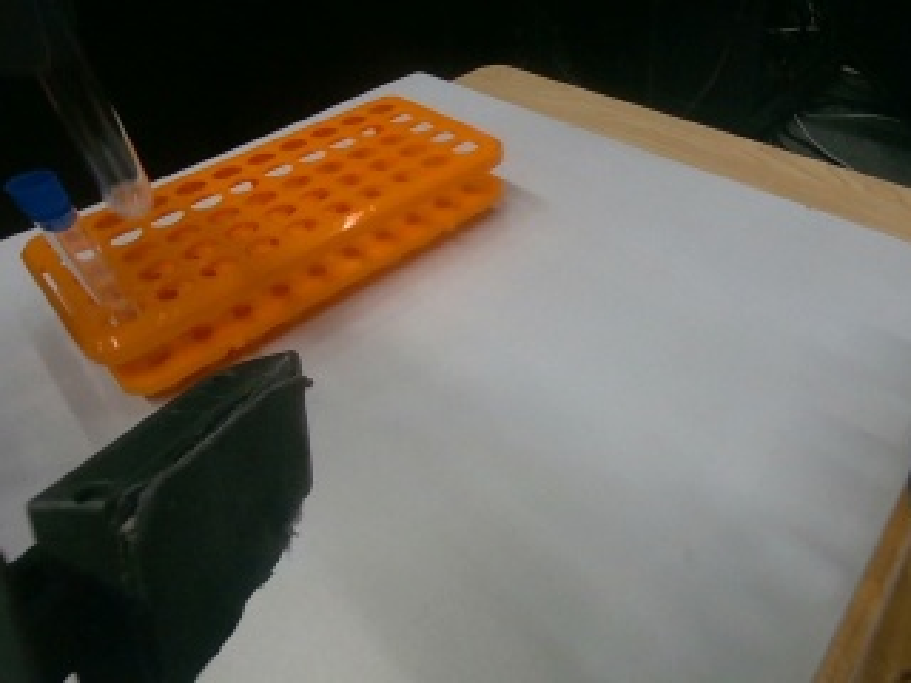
**Question:** After a horizontal flip (left swapped with right), which half of the image would the blue-capped test tube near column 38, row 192 be in, left or right?
**Answer:** right

**Question:** After spinning the image a full circle, would the blue-capped test tube lie left or right of centre?
**Answer:** left

